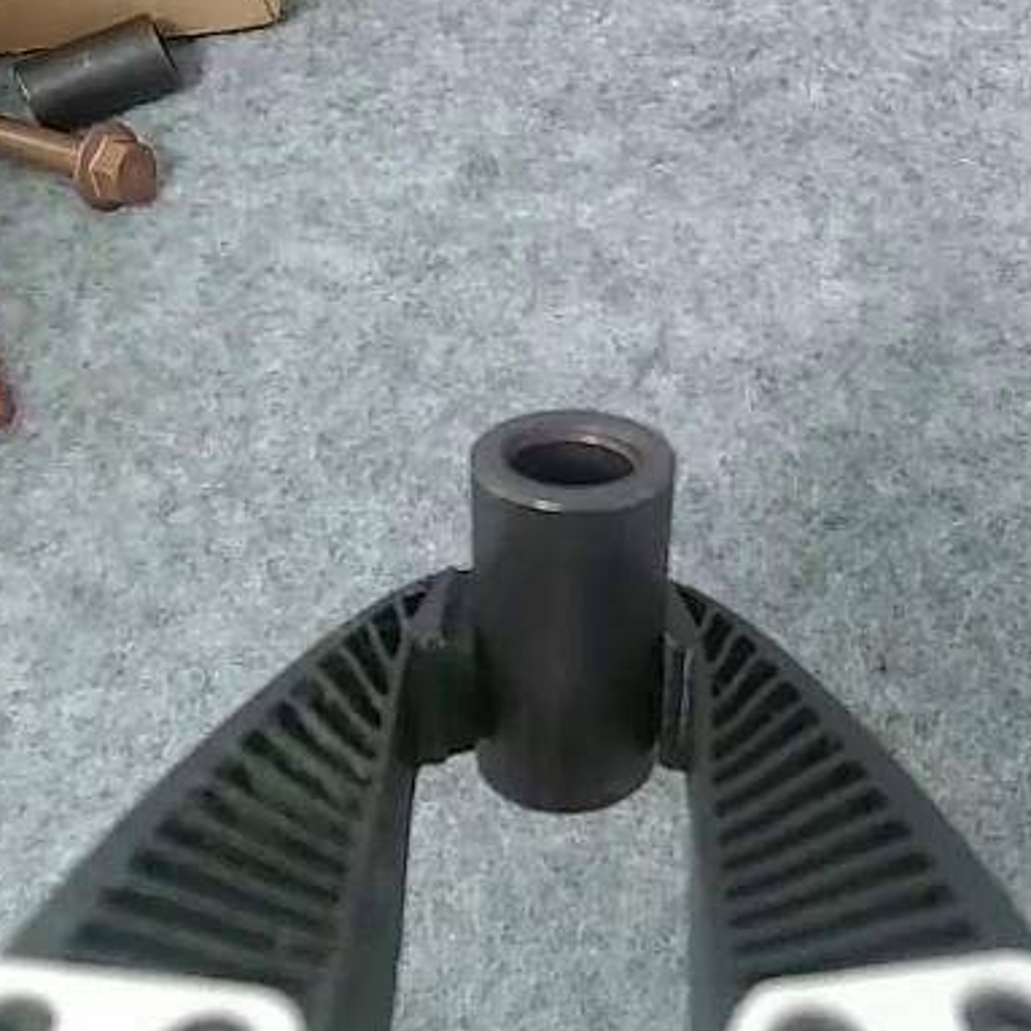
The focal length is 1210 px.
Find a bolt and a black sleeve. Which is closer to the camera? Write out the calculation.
Bolt: pixel (14, 144), depth ≈ 28.6 cm
Black sleeve: pixel (569, 588), depth ≈ 11.3 cm
Comparison: 11.3 < 28.6
Closer: black sleeve
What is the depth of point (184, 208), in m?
0.289
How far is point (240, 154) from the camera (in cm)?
29.6
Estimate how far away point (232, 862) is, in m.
0.088
